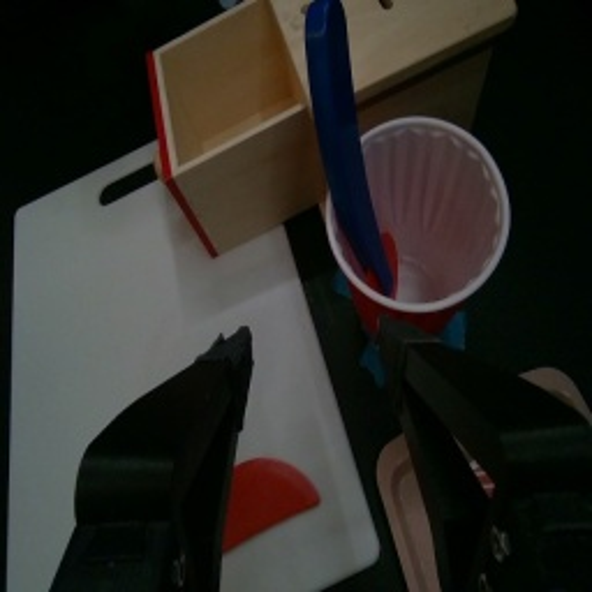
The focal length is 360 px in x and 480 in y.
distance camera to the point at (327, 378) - 10.7 in
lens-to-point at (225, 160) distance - 10.0 in
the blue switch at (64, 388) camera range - no blue switch in view
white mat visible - Y
